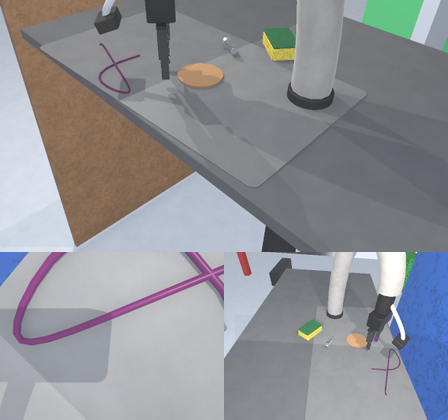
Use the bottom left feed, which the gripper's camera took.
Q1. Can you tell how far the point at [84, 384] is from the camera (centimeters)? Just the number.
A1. 11.9

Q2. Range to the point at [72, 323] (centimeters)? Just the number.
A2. 11.0

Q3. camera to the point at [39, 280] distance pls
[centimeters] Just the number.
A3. 10.3

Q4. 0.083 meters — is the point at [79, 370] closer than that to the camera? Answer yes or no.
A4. No

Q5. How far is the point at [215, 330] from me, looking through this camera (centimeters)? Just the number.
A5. 10.6

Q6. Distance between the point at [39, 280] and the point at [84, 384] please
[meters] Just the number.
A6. 0.070

